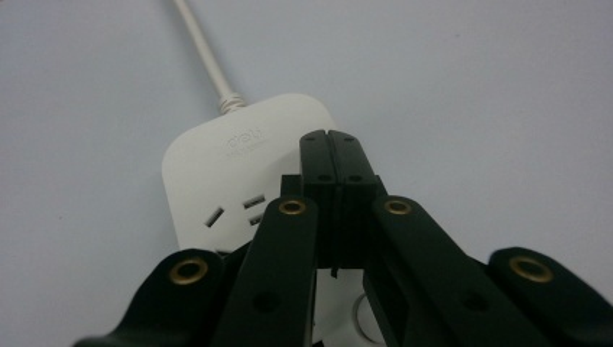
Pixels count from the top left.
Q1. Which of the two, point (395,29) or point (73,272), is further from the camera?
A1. point (395,29)

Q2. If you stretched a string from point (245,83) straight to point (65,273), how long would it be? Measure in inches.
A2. 4.9 inches

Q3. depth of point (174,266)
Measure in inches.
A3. 2.4 inches

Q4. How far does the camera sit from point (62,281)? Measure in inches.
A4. 5.3 inches

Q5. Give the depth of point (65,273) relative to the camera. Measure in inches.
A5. 5.4 inches

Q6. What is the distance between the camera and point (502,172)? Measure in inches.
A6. 5.6 inches

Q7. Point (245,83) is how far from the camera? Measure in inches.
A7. 6.9 inches

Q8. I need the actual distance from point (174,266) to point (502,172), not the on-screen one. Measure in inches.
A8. 5.6 inches

